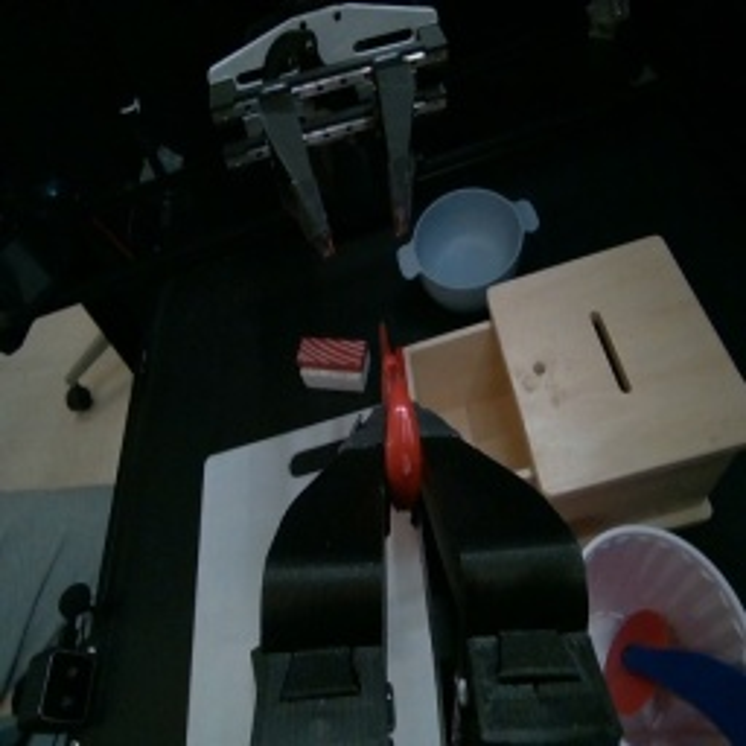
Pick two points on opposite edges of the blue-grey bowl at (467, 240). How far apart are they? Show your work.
True span ≈ 13.6 cm
Edges: (434, 296), (496, 194)
Span in the image = √((496 - 434)² + (296 - 194)²) = 119 px
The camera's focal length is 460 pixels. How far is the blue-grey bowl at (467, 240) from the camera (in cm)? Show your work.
Distance from the camera = focal length × true span / span in the image = 460 × 13.6 / 119 = 52.6 cm
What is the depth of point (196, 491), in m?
0.495
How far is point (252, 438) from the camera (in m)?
0.515
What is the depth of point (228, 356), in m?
0.579
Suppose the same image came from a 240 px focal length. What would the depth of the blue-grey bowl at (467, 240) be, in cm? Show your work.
Distance from the camera = focal length × true span / span in the image = 240 × 13.6 / 119 = 27.4 cm
